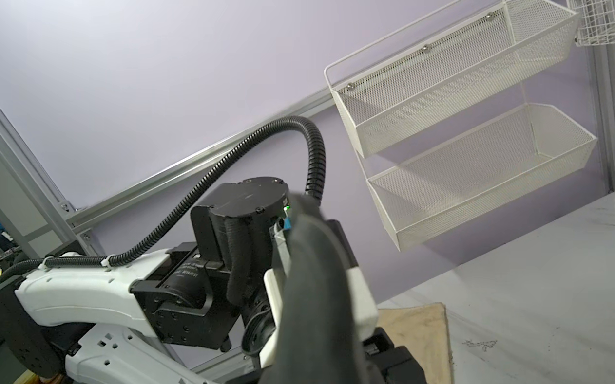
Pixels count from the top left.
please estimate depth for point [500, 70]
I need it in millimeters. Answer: Around 445 millimeters.
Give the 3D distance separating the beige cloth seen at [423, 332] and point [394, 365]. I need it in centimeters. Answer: 42.0 centimeters
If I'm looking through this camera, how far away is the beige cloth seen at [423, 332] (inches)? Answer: Its depth is about 21.4 inches.
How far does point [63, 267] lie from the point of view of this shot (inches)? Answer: Approximately 14.5 inches.
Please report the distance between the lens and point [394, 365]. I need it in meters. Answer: I'd say 0.175 meters.
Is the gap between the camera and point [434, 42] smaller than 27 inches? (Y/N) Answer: Y
